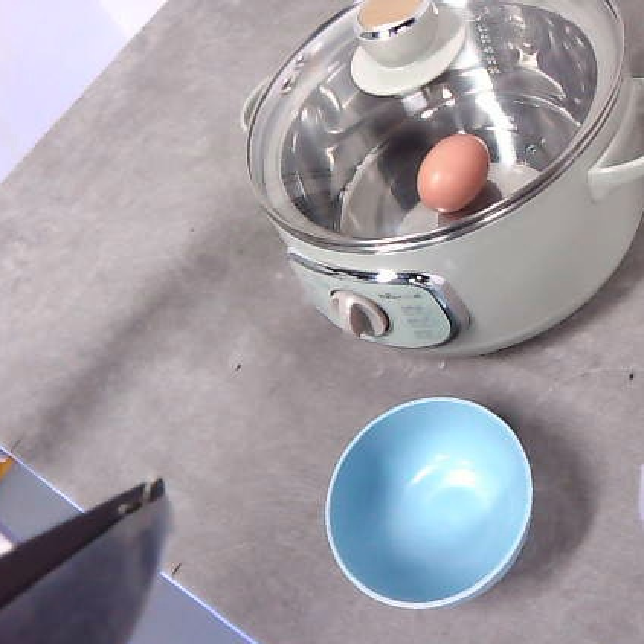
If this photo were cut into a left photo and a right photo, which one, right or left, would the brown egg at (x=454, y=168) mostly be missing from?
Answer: left
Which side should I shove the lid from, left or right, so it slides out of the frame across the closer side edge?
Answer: left
